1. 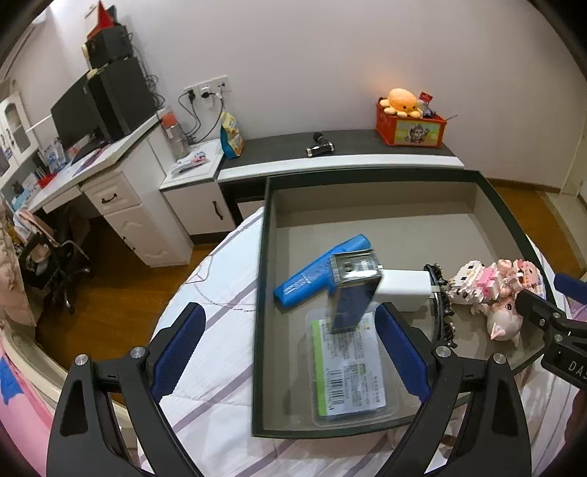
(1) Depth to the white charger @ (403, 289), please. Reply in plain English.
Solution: Looks like 15.1 centimetres.
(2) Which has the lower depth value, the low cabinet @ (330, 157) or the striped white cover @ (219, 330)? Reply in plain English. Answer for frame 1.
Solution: The striped white cover is the nearer one.
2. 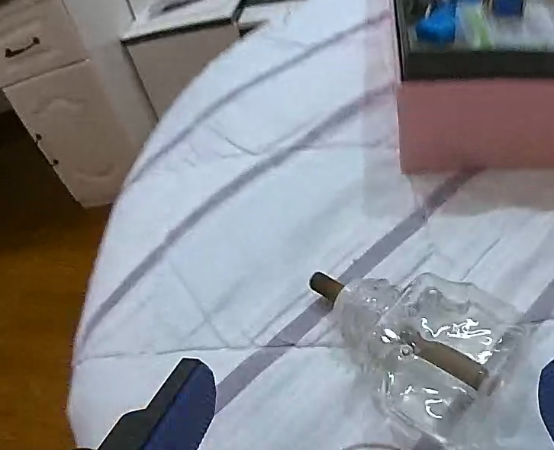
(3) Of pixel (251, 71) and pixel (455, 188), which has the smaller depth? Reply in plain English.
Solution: Pixel (455, 188) is in front.
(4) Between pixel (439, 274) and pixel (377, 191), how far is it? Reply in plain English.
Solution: ~4.6 centimetres
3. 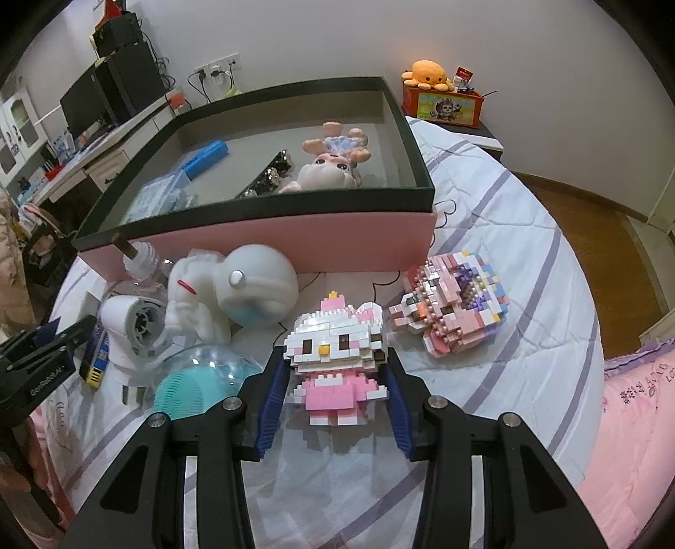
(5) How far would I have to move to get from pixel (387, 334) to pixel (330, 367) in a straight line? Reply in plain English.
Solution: Somewhere around 4.4 centimetres.
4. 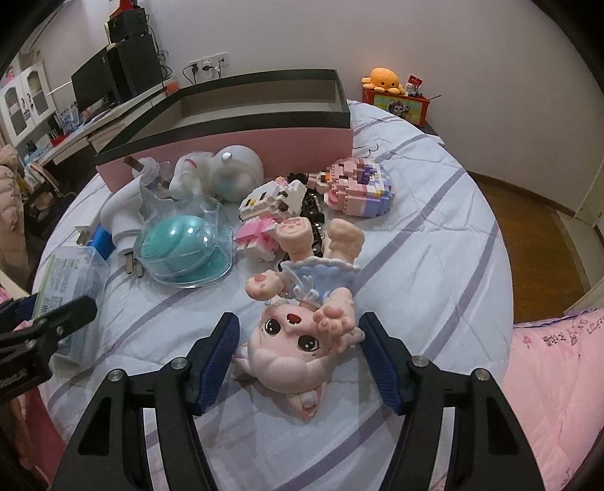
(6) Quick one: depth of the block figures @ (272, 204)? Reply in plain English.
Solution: It's 13.2 centimetres away.
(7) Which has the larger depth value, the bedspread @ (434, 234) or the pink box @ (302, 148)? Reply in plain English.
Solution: The pink box, I'd say.
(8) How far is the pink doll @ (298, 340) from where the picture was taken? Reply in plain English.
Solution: I'd say 8.7 centimetres.
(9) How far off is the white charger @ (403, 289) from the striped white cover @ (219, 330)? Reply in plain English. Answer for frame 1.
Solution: About 16.2 centimetres apart.
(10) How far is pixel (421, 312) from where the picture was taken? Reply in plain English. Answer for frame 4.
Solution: About 11.3 centimetres.
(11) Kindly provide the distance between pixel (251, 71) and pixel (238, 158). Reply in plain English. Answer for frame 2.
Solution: Looks like 7.6 centimetres.
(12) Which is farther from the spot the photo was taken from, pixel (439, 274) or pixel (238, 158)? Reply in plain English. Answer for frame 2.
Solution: The more distant is pixel (238, 158).
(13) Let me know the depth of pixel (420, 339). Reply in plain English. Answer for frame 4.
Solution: 10.5 centimetres, roughly.
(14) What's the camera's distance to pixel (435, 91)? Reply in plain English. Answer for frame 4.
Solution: It's about 88.9 centimetres away.
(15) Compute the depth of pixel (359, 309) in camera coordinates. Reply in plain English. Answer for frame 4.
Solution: 11.8 centimetres, roughly.
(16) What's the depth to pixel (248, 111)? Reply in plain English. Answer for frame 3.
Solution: Depth: 25.7 centimetres.
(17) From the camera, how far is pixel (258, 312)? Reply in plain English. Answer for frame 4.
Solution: About 12.3 centimetres from the camera.
